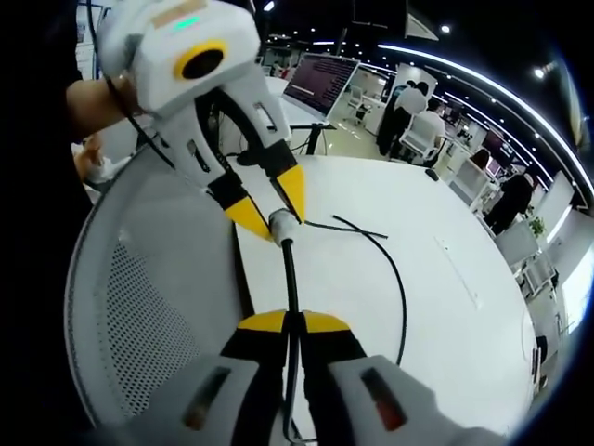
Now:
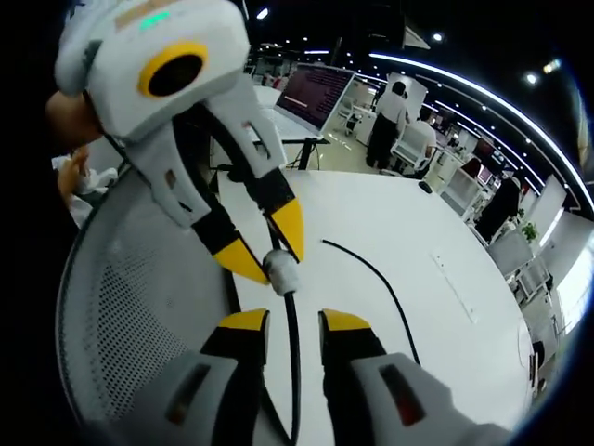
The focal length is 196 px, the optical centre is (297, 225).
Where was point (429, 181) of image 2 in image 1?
[437, 171]
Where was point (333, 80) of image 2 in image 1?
[339, 69]
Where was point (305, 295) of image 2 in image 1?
[311, 270]
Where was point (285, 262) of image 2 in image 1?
[286, 217]
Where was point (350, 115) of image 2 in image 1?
[359, 105]
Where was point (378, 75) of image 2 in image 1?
[387, 66]
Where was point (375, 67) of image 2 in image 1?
[384, 58]
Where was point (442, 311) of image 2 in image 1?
[446, 295]
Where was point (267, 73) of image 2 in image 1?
[276, 64]
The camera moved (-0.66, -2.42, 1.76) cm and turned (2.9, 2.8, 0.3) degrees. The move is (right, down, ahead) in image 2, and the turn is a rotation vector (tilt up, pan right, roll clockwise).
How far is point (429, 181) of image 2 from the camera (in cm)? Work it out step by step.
In image 1: (437, 171)
Lens distortion: too large to triangulate
Depth by eye ~ 360.4 cm
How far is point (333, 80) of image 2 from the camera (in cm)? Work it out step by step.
In image 1: (339, 69)
Lens distortion: too large to triangulate
Depth by eye ~ 49.5 cm
